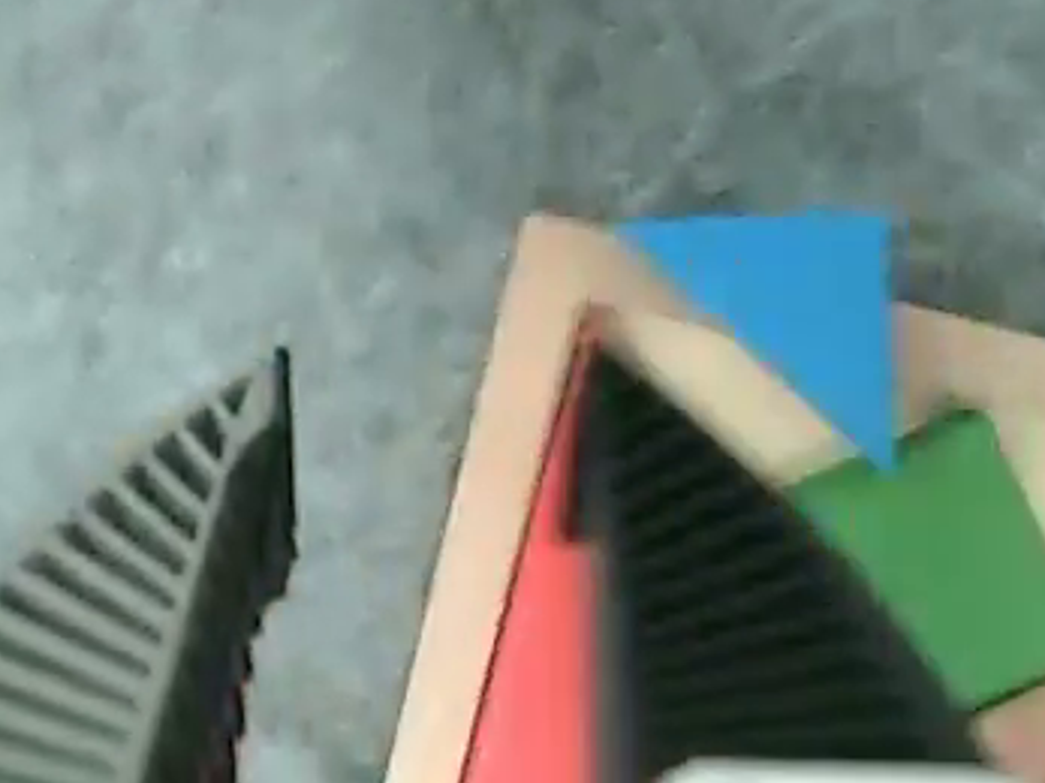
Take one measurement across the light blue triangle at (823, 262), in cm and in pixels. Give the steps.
Actual span ≈ 2.3 cm
Endpoints: (751, 346), (867, 212)
Apparent span = √((867 - 751)² + (346 - 212)²) = 177 px
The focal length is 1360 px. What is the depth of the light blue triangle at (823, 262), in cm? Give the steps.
Depth = focal length × actual span / apparent span = 1360 × 2.3 / 177 = 17.7 cm
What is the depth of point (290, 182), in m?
0.197
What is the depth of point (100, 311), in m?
0.199
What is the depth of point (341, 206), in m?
0.197
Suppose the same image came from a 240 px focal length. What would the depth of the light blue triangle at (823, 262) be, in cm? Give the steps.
Depth = focal length × actual span / apparent span = 240 × 2.3 / 177 = 3.1 cm
